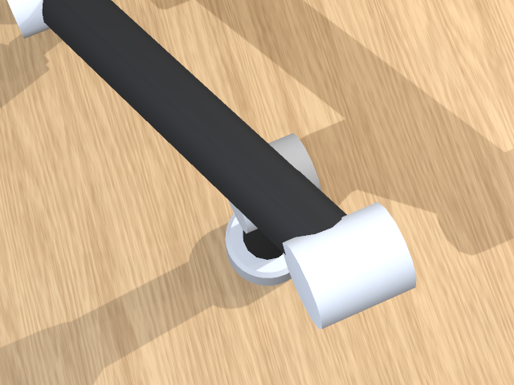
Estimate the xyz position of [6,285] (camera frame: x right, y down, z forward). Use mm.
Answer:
(-226, 84, 928)

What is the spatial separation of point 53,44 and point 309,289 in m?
0.517

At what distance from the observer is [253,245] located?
87.4cm

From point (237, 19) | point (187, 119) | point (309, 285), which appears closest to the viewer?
point (309, 285)

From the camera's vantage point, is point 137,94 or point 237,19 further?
point 237,19

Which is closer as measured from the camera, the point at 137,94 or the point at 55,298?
the point at 137,94

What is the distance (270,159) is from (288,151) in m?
0.127

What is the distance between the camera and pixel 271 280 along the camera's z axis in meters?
0.906

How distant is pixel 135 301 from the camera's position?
92.3 centimetres

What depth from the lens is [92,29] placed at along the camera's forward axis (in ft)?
2.243

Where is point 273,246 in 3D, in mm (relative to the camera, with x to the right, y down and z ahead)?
(14, 46, 864)

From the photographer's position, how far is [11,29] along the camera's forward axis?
3.326 feet

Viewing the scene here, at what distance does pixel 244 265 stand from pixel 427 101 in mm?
249

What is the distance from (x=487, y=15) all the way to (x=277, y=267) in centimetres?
34.3

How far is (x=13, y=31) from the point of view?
1013 mm

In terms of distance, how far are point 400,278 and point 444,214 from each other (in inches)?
14.32

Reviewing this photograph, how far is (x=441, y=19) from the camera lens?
1.018 m

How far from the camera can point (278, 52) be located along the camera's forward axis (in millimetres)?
1006

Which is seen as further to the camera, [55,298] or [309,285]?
[55,298]

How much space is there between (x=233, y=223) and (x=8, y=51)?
29.3 cm

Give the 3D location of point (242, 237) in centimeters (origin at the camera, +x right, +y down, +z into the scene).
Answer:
(-1.2, 3.9, 90.6)

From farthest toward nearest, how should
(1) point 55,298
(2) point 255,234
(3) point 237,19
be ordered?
(3) point 237,19 > (1) point 55,298 > (2) point 255,234

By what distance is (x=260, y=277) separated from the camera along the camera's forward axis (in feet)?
2.946
